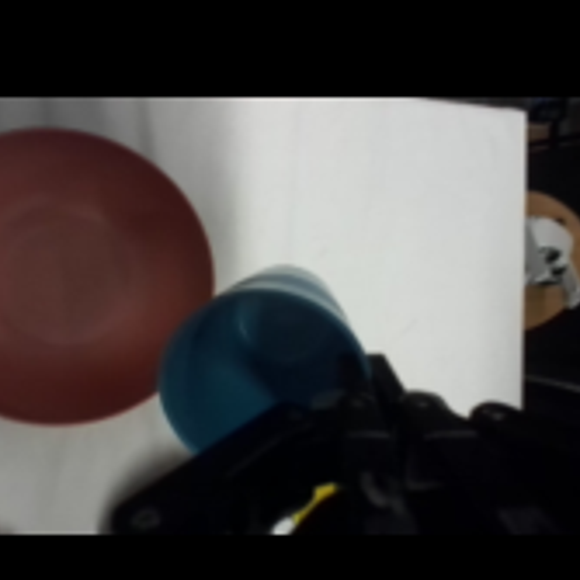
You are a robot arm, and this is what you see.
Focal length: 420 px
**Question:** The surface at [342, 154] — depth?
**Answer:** 42.1 cm

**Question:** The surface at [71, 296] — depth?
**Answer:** 30.0 cm

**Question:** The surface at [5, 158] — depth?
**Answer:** 25.2 cm

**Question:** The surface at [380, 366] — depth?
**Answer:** 14.4 cm

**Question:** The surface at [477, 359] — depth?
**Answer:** 52.6 cm

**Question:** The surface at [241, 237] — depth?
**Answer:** 36.9 cm

